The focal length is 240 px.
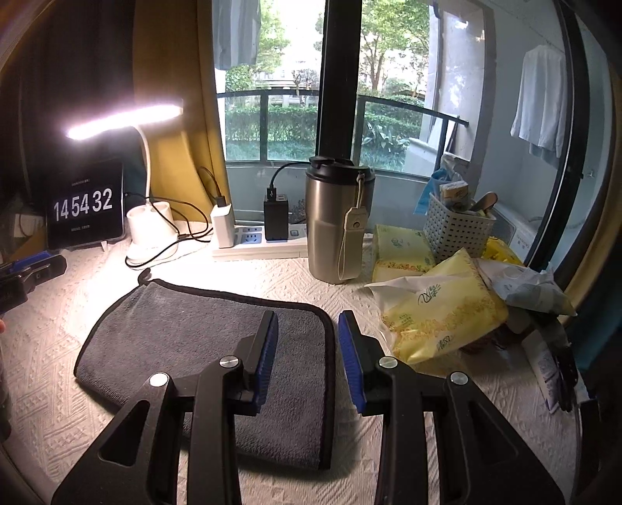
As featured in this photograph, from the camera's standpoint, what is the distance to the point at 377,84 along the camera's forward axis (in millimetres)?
1754

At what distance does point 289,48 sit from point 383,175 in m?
1.365

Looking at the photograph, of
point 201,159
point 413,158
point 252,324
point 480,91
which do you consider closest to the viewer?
point 252,324

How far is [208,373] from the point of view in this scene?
69 millimetres

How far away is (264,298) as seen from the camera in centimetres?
31.4

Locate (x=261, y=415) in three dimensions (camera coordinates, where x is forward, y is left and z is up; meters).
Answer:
(0.168, 0.040, -0.137)

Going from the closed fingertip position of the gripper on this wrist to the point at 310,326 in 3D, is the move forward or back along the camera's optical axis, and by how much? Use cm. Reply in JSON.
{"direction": "forward", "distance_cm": 13.3}

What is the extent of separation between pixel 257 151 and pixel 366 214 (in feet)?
6.120

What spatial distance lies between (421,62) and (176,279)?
8.664 feet

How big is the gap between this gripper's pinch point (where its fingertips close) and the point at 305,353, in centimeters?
12.2

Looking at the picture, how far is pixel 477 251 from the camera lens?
0.325 metres

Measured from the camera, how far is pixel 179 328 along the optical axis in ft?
0.807

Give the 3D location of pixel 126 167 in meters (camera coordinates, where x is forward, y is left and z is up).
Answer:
(0.382, 0.389, 0.186)

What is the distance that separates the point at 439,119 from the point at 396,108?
1.359ft

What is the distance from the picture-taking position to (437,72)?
1655mm

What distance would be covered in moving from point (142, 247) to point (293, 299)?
0.304m

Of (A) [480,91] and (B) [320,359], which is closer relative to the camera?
(B) [320,359]

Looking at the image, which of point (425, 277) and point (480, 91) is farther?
point (480, 91)

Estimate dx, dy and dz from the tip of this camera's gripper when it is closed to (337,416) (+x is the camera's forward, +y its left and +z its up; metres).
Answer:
(0.053, -0.026, -0.113)

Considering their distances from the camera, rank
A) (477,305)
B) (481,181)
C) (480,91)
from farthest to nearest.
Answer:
(481,181), (480,91), (477,305)

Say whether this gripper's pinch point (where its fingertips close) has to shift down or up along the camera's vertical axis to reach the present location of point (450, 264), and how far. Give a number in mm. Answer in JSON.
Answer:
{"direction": "up", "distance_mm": 25}

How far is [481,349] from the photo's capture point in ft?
0.728

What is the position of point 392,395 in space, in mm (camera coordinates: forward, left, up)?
(61, -26, -44)

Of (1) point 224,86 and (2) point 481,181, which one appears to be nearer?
(1) point 224,86

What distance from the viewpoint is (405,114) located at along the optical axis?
1741 millimetres

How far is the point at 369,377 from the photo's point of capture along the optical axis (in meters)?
0.073

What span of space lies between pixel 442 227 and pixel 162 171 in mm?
479
